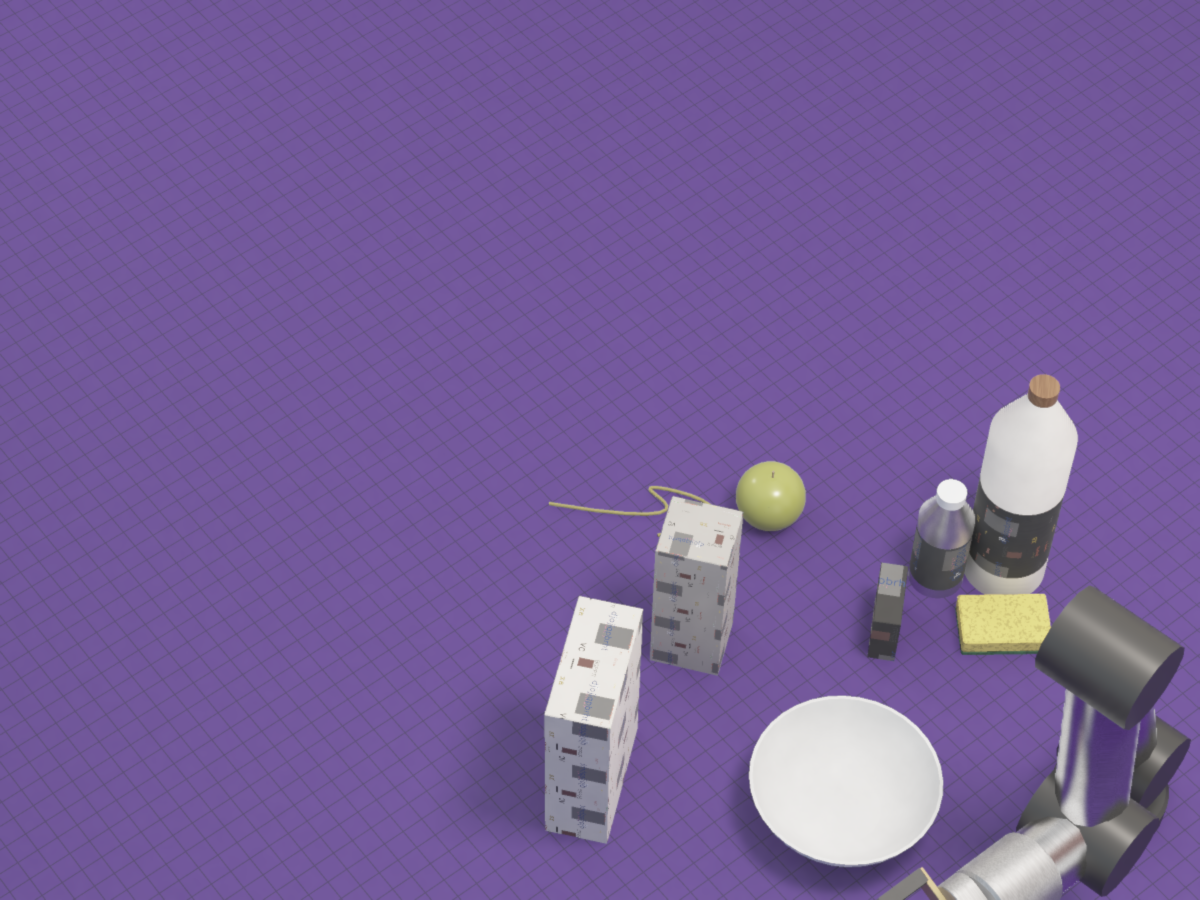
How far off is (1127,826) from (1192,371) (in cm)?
79.2

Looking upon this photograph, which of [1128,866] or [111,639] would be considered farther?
[111,639]

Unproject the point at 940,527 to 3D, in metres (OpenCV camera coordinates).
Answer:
(0.351, 0.080, 2.819)

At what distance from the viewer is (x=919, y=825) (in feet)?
8.858

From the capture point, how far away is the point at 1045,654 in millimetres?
2390

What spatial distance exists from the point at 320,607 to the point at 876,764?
23.92 inches

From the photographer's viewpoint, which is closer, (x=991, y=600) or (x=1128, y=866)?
(x=1128, y=866)

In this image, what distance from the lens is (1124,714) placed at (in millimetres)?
2360

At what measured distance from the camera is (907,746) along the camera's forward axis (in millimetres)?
2752

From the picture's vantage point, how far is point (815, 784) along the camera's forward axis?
9.072ft

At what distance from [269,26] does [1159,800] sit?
1478 mm

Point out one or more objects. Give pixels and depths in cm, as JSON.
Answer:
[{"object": "box", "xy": [592, 719], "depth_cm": 255.4}, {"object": "bottle", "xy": [942, 542], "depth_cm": 282.7}]

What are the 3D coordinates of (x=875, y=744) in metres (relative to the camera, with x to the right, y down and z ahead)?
(0.279, 0.299, 2.772)

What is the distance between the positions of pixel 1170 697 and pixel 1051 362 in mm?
452

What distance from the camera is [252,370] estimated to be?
308.2 centimetres

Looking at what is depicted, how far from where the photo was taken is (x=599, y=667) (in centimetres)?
258.8

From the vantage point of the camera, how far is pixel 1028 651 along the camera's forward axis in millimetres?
2863

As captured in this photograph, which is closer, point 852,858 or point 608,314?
point 852,858
